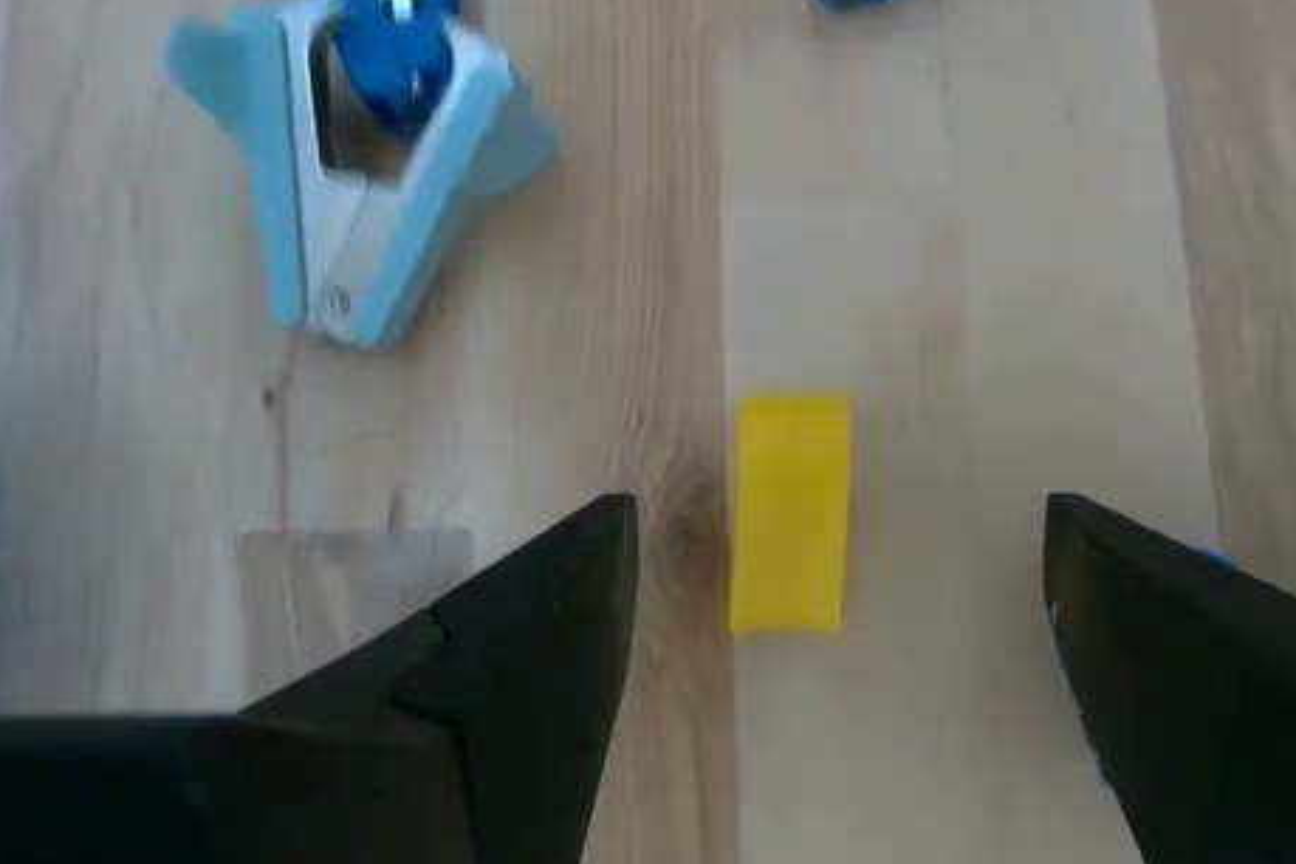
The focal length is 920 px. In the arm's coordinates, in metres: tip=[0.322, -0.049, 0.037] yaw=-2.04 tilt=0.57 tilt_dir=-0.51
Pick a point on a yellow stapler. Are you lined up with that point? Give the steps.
Yellow stapler: pixel (792, 512)
Where the gripper would land: (825, 542)
Gap right in the picture ≈ -0.005 m
Gap up in the picture ≈ 0.004 m
Picture right, in the arm's axes = (cos(yaw), sin(yaw)) = (cos(-2.04), sin(-2.04)) = (-0.452, -0.892)
Picture up, in the arm's axes = (-sin(yaw), cos(yaw)) = (0.892, -0.452)
Move = gap right · picture right + gap up · picture up = -0.005 · (-0.452, -0.892) + 0.004 · (0.892, -0.452) = (0.006, 0.003) m
Goal = tip + move = (0.322, -0.049) + (0.006, 0.003) = (0.328, -0.046) m
Length of the move = √(0.006² + 0.003²) = 0.007 m
Lined up (within 0.02 m)? 0.007 < 0.02, so yes
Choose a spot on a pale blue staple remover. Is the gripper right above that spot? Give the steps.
Pale blue staple remover: pixel (360, 238)
Where the gripper would land: (825, 542)
Gap right in the picture ≈ -0.075 m
Gap up in the picture ≈ 0.048 m
Picture right, in the arm's axes = (cos(yaw), sin(yaw)) = (cos(-2.04), sin(-2.04)) = (-0.452, -0.892)
Picture up, in the arm's axes = (-sin(yaw), cos(yaw)) = (0.892, -0.452)
Move = gap right · picture right + gap up · picture up = -0.075 · (-0.452, -0.892) + 0.048 · (0.892, -0.452) = (0.077, 0.045) m
Goal = tip + move = (0.322, -0.049) + (0.077, 0.045) = (0.399, -0.004) m
Length of the move = √(0.077² + 0.045²) = 0.089 m
Lined up (within 0.02 m)? 0.089 ≥ 0.02, so no
